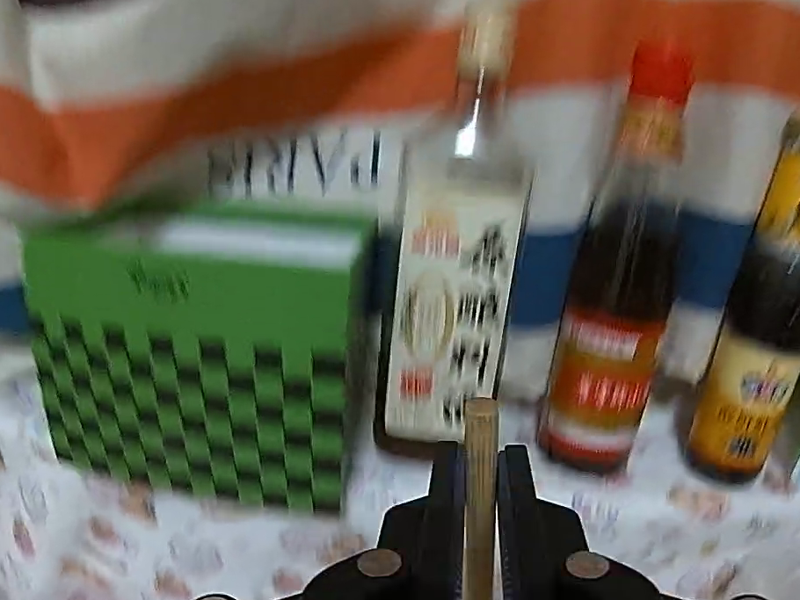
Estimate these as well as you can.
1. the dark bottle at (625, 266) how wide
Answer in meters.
Roughly 0.057 meters.
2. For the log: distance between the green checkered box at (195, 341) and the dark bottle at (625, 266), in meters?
Roughly 0.222 meters.
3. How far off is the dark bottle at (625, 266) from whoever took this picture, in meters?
Roughly 0.289 meters.
